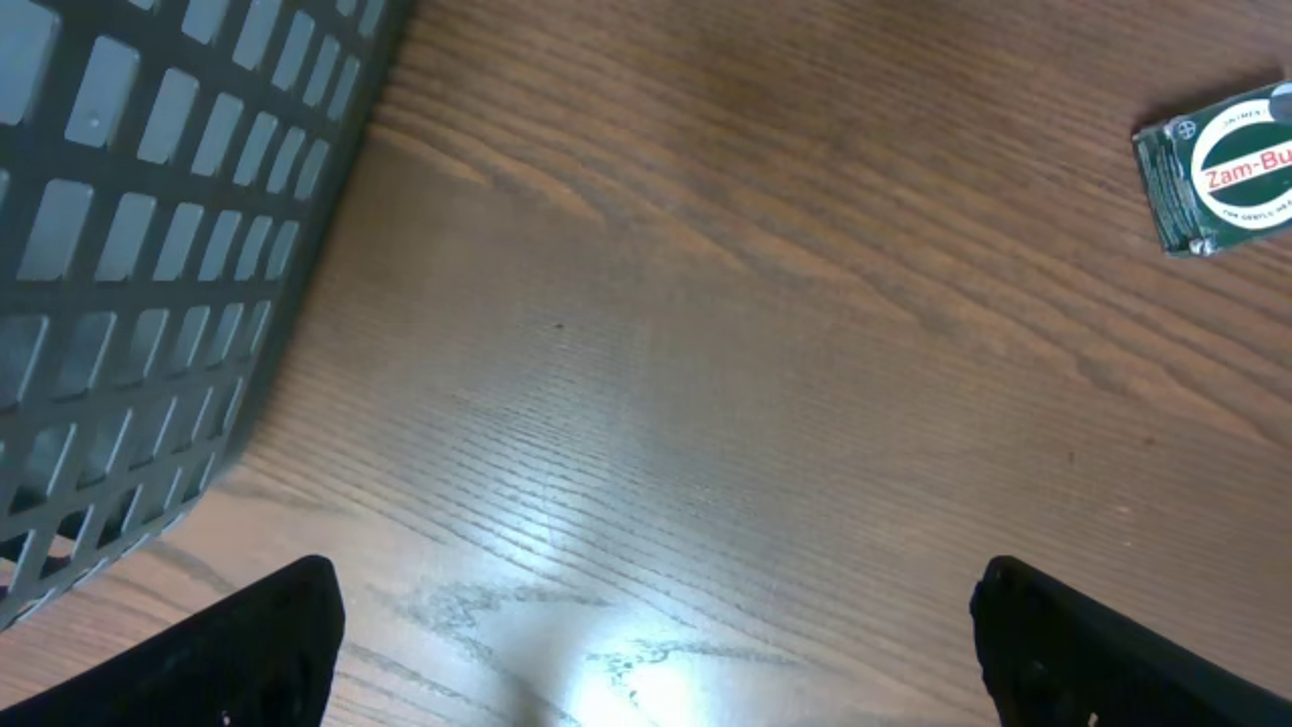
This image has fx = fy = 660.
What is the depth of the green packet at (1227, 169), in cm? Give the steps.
Actual span ~ 6.1 cm
Edge pixels: (1209, 108), (1250, 242)
Span in the image = sqrt((1250 - 1209)**2 + (242 - 108)**2) = 140 px
Depth = focal length * actual span / span in the image = 660 * 6.1 / 140 = 28.8 cm
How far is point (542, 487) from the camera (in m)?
0.333
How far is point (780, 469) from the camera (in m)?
0.328
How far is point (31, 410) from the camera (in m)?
0.171
